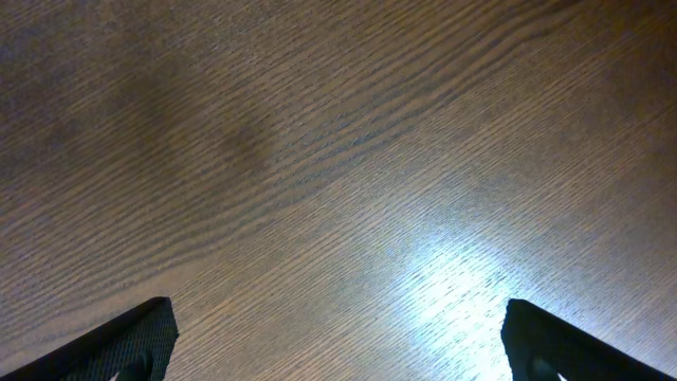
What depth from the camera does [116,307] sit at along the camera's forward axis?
0.17m

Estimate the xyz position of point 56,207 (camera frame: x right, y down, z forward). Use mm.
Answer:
(-132, 9, 161)

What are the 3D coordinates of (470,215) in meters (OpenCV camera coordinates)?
(0.079, 0.015, 0.200)

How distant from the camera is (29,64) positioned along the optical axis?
15.4cm

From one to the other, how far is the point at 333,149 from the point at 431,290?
100 mm

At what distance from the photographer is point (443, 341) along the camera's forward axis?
205 mm

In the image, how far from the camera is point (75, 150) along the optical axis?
16.0 centimetres

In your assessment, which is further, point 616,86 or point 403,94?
point 616,86

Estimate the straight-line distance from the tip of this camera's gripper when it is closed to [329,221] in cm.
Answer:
9.2

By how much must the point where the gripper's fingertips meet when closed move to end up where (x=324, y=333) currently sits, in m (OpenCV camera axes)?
(-0.006, 0.046, 0.096)

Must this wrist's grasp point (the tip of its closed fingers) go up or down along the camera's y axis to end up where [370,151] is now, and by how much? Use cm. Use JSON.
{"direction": "up", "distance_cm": 5.5}

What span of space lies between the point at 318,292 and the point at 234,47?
135mm

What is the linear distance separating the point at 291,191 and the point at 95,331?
0.381 ft

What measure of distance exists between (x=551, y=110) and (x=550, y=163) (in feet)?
0.10

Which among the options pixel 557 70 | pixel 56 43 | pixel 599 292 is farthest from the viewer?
pixel 599 292

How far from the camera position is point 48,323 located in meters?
0.17

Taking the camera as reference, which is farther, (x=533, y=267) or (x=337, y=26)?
(x=533, y=267)

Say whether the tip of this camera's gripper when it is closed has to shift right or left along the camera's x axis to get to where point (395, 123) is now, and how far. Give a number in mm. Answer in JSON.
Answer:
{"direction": "right", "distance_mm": 33}

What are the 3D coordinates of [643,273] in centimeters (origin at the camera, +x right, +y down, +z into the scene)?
(20.7, 5.7, 22.8)

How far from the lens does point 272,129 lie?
0.18m

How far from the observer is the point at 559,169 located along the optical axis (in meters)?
0.21

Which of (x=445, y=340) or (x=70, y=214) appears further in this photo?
(x=445, y=340)

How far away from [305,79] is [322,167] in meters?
0.05

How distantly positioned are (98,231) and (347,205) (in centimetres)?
12.4

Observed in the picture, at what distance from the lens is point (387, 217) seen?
19.1 cm

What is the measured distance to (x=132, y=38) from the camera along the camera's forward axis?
0.526 ft

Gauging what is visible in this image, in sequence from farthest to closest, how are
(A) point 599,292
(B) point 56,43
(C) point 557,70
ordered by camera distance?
(A) point 599,292
(C) point 557,70
(B) point 56,43
